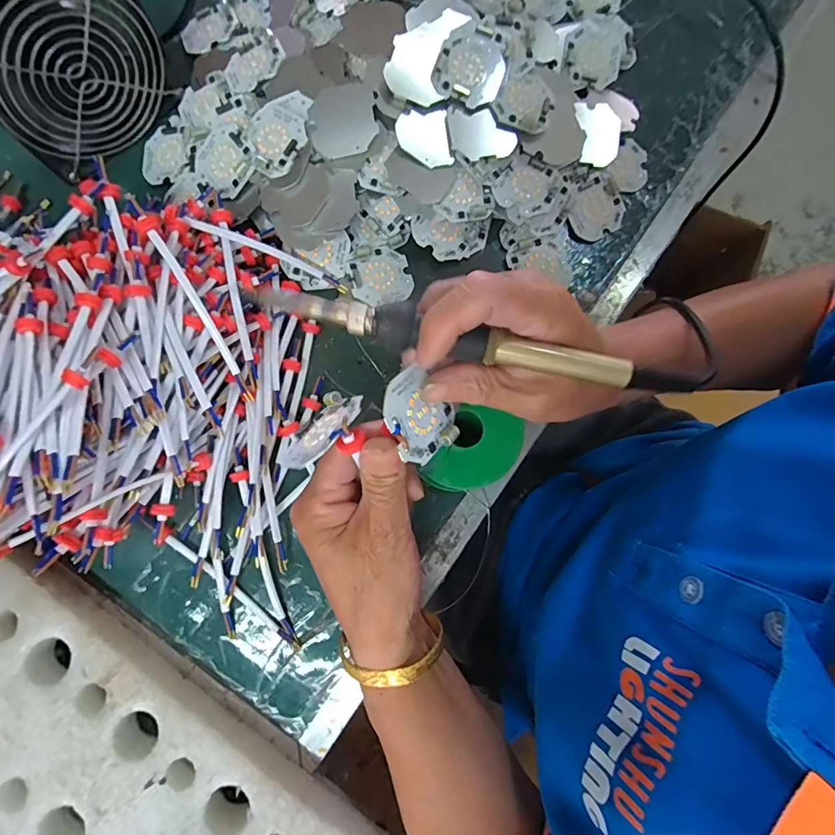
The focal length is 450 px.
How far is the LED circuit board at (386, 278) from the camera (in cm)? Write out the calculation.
Edge pixels: (352, 285), (414, 285)
Physical span ≈ 4.7 cm
Span in the image = 414 − 352 = 62 px
Depth = focal length × physical span / span in the image = 450 × 4.7 / 62 = 34.1 cm
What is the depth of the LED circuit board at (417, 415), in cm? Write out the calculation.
Edge pixels: (394, 377), (449, 445)
Physical span ≈ 4.2 cm
Span in the image = √((449 − 394)² + (445 − 377)²) = 87 px
Depth = focal length × physical span / span in the image = 450 × 4.2 / 87 = 21.7 cm
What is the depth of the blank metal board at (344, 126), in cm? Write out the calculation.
Edge pixels: (344, 84), (344, 158)
Physical span ≈ 5.2 cm
Span in the image = 158 − 84 = 74 px
Depth = focal length × physical span / span in the image = 450 × 5.2 / 74 = 31.6 cm
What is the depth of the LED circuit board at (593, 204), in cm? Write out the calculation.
Edge pixels: (570, 229), (619, 194)
Physical span ≈ 4.7 cm
Span in the image = √((619 − 570)² + (229 − 194)²) = 60 px
Depth = focal length × physical span / span in the image = 450 × 4.7 / 60 = 35.2 cm
